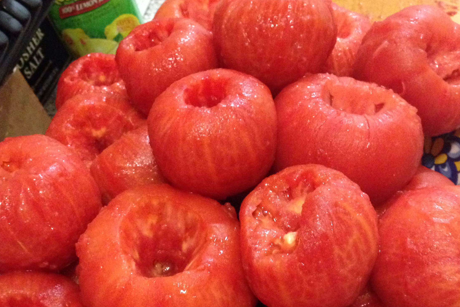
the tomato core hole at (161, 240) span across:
3.5 cm.
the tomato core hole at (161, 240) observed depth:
33.6 cm.
